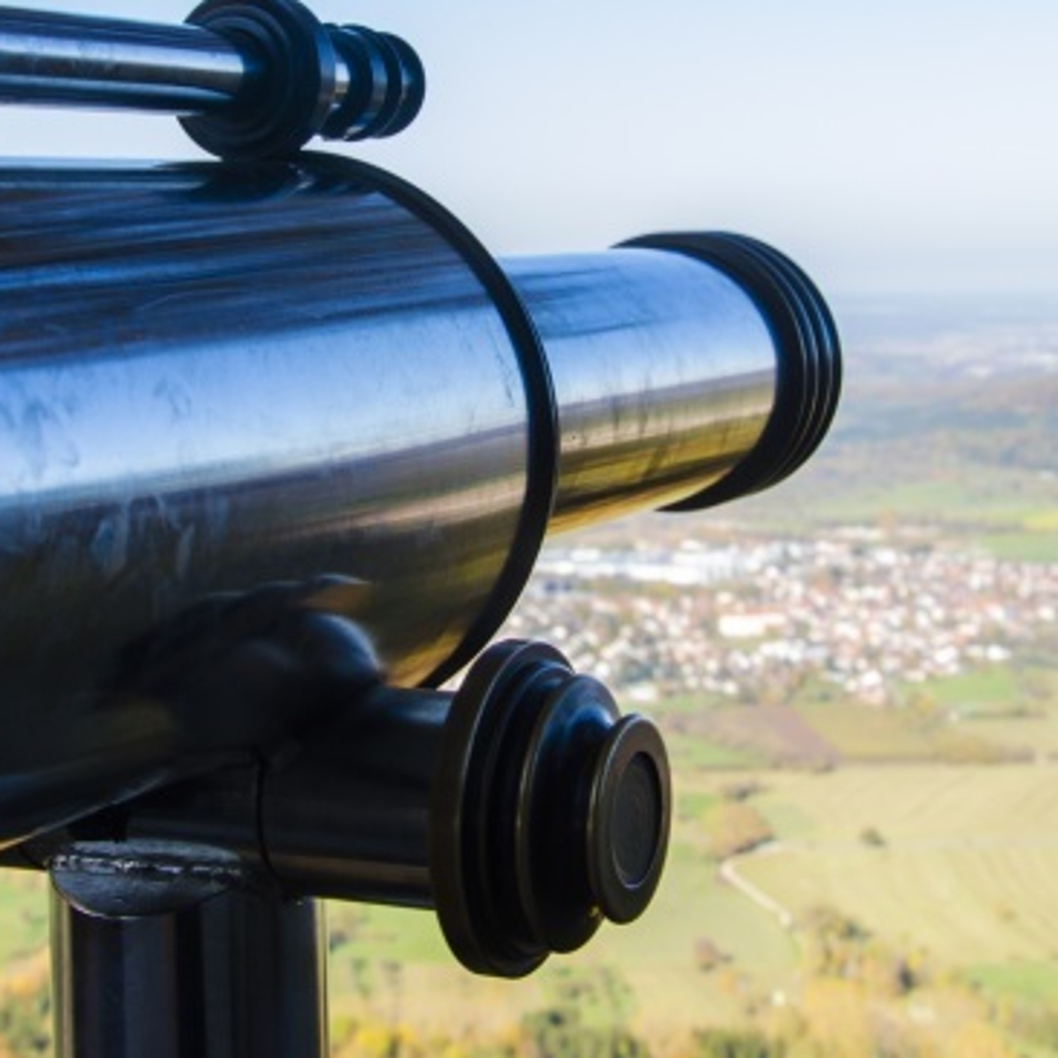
Edge to edge, how wide is the telescope focus knob seen at (544, 810) in m? Roughly is fine.
0.08m

